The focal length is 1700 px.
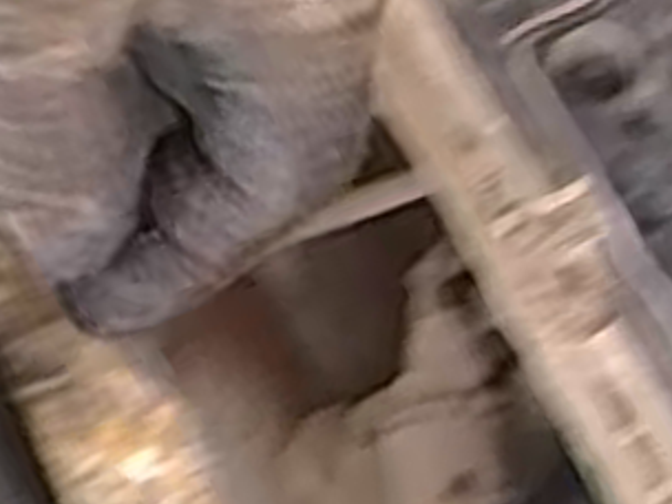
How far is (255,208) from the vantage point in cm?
26.5

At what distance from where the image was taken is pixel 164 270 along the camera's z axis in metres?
0.27

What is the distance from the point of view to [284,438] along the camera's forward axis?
1.427 feet

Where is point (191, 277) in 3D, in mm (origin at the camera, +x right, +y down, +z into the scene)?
(-22, 4, 272)

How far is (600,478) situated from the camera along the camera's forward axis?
351mm

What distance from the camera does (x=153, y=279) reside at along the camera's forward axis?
273 mm

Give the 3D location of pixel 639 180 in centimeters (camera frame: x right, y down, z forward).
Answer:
(6.5, -1.5, 36.5)

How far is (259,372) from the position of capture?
1.446 ft

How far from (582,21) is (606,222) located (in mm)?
51

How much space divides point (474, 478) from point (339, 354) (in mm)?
73

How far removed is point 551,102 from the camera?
0.37 meters

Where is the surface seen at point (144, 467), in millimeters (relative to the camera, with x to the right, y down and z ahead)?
(-73, 83, 693)

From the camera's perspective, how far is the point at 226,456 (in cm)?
43.9

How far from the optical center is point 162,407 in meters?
0.70
